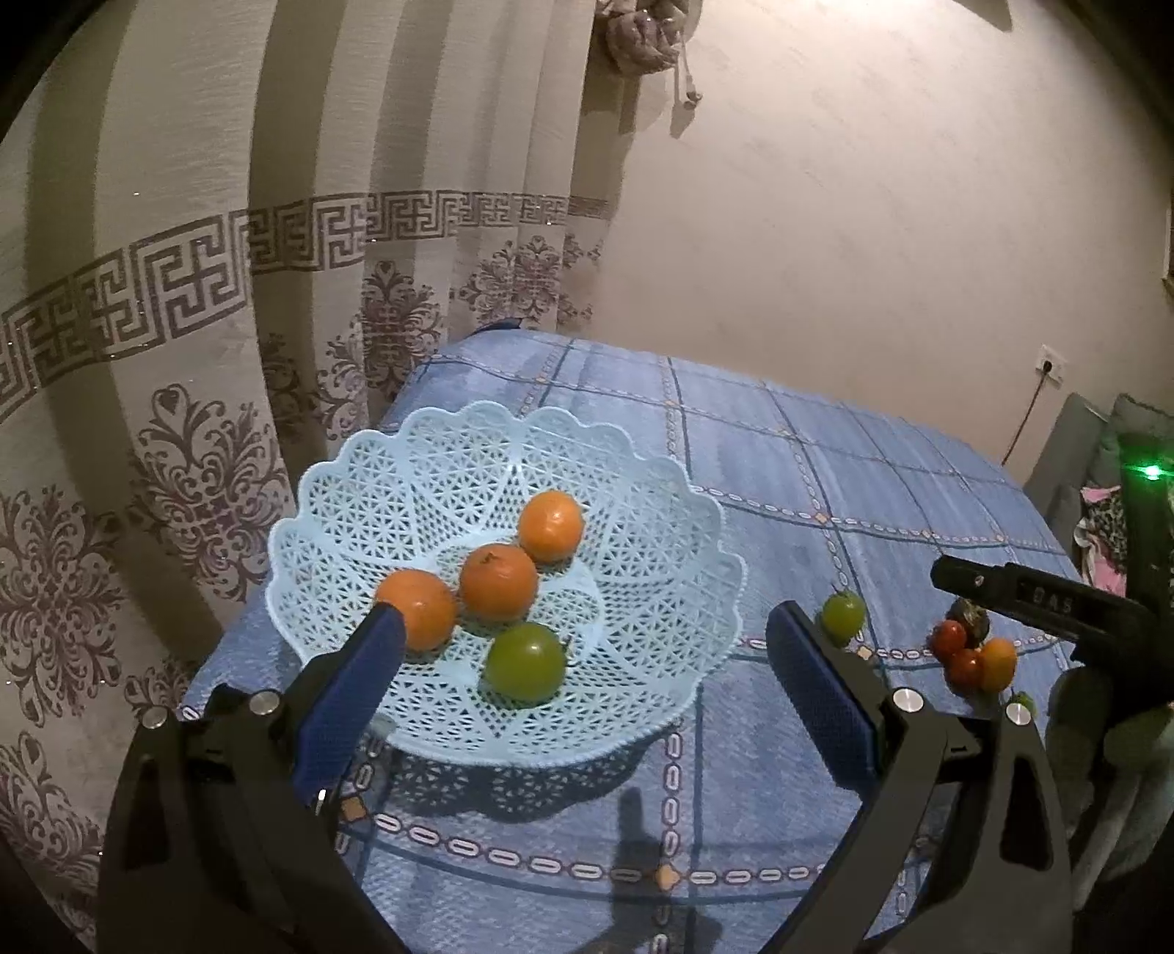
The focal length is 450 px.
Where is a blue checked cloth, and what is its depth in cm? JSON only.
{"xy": [682, 842], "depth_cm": 13.9}
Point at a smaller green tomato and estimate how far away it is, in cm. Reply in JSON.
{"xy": [841, 617], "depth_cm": 22.7}
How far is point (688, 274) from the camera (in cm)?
104.4
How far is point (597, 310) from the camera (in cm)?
114.5
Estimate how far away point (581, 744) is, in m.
0.137
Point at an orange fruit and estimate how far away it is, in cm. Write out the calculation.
Position in the image: (499, 577)
Endpoints: (459, 579), (537, 585)
Size in the image = sqrt((537 - 459)^2 + (585 - 579)^2) = 78 px
True size: about 3.7 cm
Distance from the camera = focal length * true size / size in the image = 450 * 3.7 / 78 = 21.3 cm
